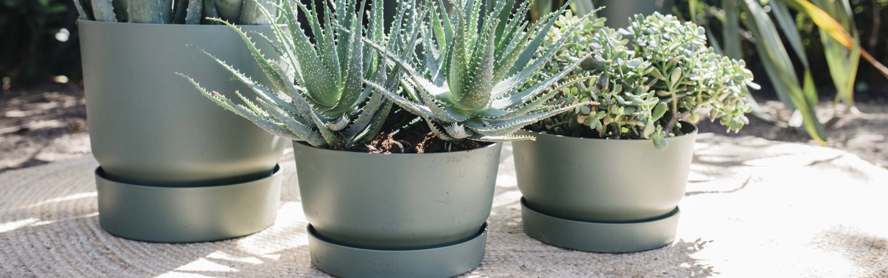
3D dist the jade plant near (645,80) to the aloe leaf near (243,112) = 0.4 metres.
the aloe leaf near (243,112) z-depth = 1.1 metres.
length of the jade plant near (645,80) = 0.2 metres.
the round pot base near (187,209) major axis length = 0.2 metres.
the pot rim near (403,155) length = 0.2 metres.
